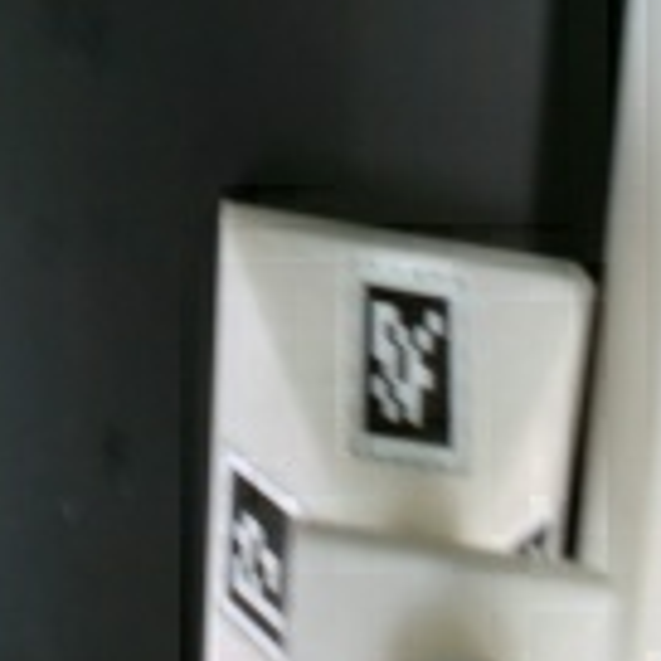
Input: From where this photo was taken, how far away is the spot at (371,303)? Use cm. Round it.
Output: 18 centimetres or so.
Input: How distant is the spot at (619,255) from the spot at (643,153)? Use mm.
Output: It comes to 15 millimetres.
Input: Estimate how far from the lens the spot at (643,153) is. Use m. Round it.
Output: Looks like 0.17 metres.
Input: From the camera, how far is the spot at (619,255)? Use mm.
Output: Approximately 184 millimetres.
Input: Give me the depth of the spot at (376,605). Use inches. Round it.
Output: About 6 inches from the camera.
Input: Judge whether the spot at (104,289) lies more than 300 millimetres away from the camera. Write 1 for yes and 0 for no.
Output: 0
